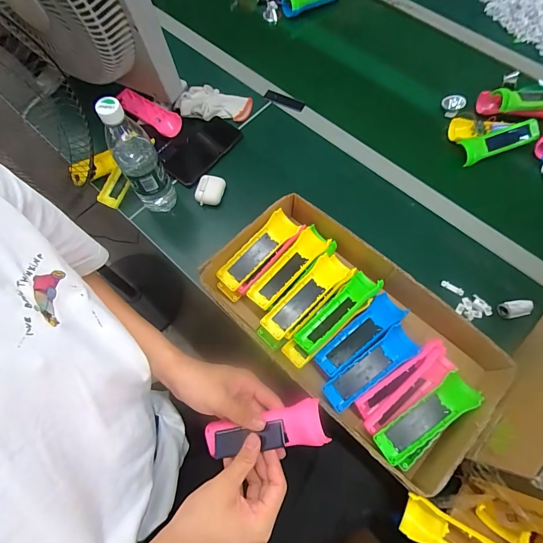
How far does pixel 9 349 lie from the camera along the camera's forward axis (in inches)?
9.69

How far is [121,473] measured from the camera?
362 mm

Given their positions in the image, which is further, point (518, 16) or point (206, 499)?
point (518, 16)

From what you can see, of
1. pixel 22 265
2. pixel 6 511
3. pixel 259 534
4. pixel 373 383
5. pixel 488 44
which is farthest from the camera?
pixel 488 44

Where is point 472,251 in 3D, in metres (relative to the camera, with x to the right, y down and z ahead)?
(0.365, -0.036, 0.615)

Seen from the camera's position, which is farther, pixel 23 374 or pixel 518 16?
pixel 518 16

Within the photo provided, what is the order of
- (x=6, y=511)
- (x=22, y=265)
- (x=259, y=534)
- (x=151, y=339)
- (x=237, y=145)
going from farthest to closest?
1. (x=237, y=145)
2. (x=151, y=339)
3. (x=259, y=534)
4. (x=22, y=265)
5. (x=6, y=511)

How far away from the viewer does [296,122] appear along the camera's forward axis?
0.74 metres

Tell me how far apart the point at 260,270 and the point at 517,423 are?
388 millimetres

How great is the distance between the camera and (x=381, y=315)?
1.746 ft

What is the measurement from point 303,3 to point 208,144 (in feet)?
1.61

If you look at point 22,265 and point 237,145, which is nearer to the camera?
point 22,265

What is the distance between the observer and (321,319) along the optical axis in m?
0.53

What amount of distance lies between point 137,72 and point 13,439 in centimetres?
68.5

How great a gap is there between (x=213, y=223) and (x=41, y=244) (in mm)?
386

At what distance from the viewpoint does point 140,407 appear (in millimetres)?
417

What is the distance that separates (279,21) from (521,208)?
0.77 meters

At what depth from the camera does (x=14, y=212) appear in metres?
0.27

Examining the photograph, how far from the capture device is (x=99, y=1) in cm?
53.4

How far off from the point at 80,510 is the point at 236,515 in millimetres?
142

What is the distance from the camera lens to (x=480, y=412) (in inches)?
17.45

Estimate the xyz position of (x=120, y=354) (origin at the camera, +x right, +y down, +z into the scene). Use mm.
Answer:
(-170, 93, 382)

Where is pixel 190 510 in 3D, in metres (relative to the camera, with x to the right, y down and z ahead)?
(-0.082, 0.242, 0.342)
